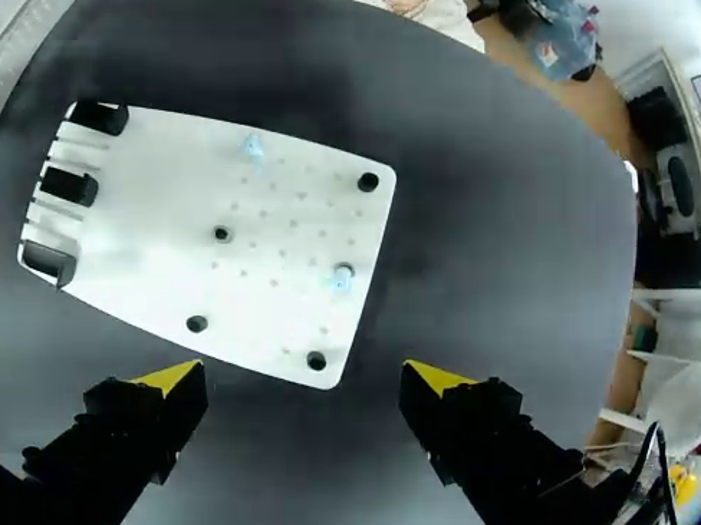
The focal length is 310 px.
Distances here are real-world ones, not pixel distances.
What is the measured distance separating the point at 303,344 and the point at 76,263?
0.602 feet

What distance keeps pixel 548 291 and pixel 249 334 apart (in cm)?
25.6

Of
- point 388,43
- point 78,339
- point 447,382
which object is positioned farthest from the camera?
point 388,43

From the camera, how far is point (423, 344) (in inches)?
8.35

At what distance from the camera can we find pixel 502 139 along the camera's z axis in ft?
0.782

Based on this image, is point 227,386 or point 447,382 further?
point 227,386

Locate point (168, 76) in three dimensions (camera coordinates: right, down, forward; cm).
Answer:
(-14.8, -16.0, 18.8)

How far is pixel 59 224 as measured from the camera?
0.158 m

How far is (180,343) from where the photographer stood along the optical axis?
17.6 centimetres

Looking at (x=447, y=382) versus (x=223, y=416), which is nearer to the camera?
(x=447, y=382)

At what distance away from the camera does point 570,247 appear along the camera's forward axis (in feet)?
0.817

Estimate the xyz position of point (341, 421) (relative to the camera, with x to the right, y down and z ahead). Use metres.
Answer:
(-0.004, 0.114, 0.198)

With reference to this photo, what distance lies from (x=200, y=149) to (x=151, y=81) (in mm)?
100

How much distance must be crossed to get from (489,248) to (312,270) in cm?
14.1

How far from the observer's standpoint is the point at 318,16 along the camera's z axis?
0.216 metres

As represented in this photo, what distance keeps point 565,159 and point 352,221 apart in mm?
256

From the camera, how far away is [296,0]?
0.700 feet

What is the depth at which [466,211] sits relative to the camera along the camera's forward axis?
0.737 feet

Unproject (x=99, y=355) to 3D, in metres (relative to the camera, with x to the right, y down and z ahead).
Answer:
(-0.188, 0.073, 0.166)

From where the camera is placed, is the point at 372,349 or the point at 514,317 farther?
the point at 514,317

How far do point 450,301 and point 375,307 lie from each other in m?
0.058

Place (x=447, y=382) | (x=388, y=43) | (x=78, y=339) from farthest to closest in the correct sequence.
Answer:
1. (x=388, y=43)
2. (x=78, y=339)
3. (x=447, y=382)

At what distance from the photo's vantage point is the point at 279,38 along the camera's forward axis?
207 millimetres
